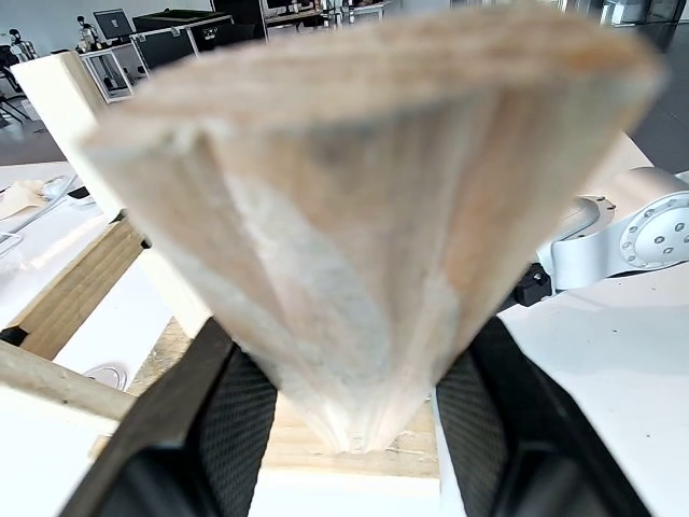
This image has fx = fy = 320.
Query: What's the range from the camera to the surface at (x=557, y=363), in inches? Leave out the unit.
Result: 9.6
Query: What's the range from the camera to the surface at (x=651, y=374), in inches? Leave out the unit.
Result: 9.1
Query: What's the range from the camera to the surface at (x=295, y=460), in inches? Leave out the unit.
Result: 7.6
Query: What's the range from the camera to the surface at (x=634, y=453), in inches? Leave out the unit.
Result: 7.7
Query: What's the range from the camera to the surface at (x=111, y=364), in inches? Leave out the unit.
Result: 11.0
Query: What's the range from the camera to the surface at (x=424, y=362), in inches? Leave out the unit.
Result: 2.6
